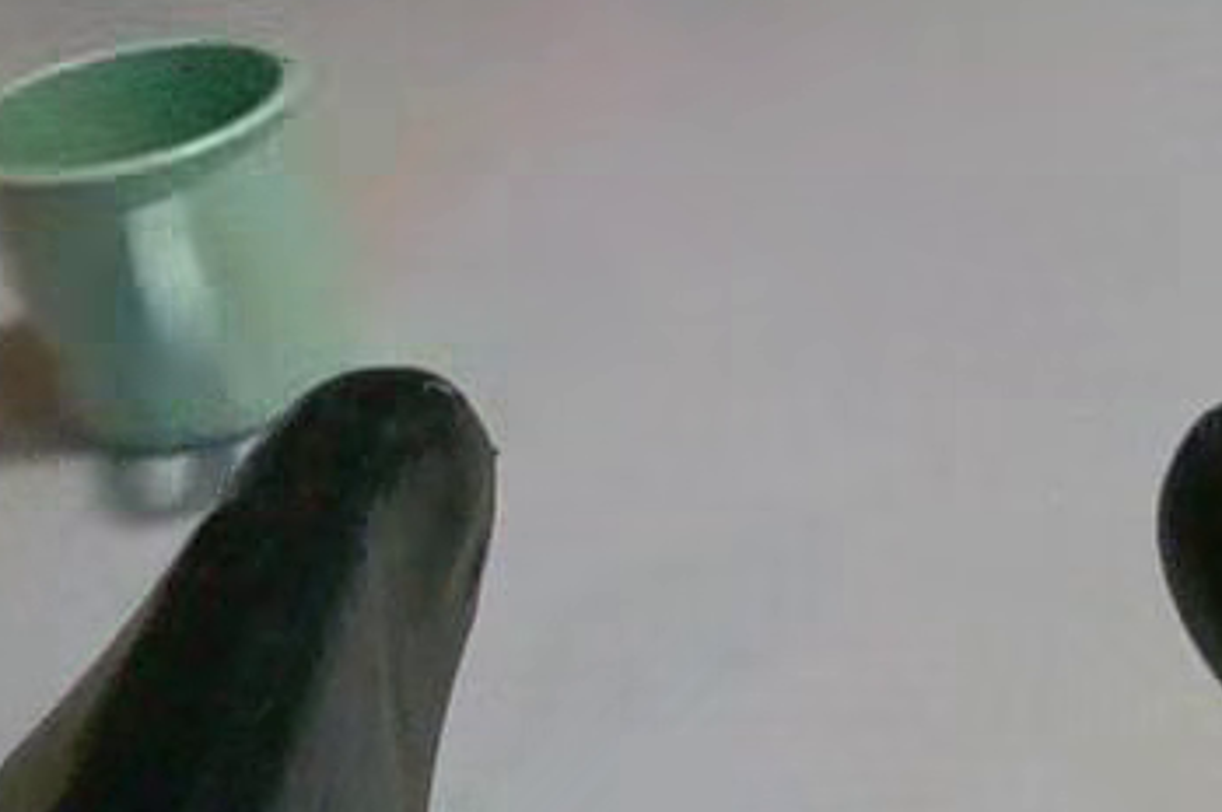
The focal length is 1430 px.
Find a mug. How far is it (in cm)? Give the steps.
Position in the image: (166, 246)
Edge pixels: (11, 281), (321, 209)
Size in pixels = sqrt((321 - 11)^2 + (281 - 209)^2) = 318 px
Actual size: about 6.9 cm
Depth = focal length * actual size / size in pixels = 1430 * 6.9 / 318 = 31.0 cm
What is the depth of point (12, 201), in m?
0.301
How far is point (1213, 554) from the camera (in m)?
0.099
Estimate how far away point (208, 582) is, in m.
0.070
